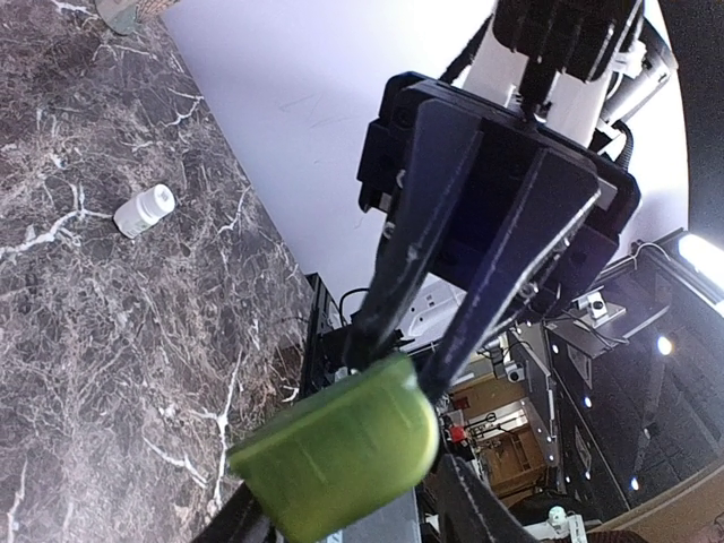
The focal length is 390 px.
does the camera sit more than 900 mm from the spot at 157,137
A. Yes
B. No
B
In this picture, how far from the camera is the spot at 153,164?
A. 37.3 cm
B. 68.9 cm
A
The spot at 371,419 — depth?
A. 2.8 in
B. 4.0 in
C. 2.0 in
A
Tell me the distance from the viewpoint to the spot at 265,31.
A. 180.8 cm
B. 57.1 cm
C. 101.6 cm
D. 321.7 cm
B
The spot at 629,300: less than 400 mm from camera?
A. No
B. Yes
A
